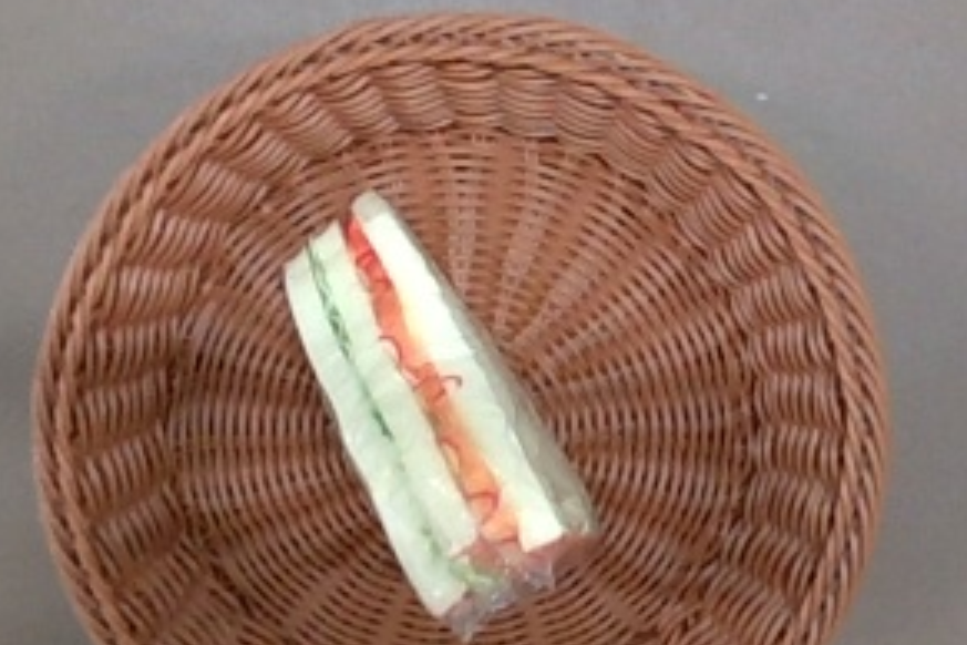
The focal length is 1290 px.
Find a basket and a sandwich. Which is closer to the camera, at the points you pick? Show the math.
Basket: pixel (659, 274), depth ≈ 47.3 cm
Sandwich: pixel (483, 503), depth ≈ 37.8 cm
Depths: 37.8 < 47.3
Answer: sandwich
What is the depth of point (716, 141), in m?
0.420
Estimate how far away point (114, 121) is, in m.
0.479
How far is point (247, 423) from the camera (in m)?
0.485
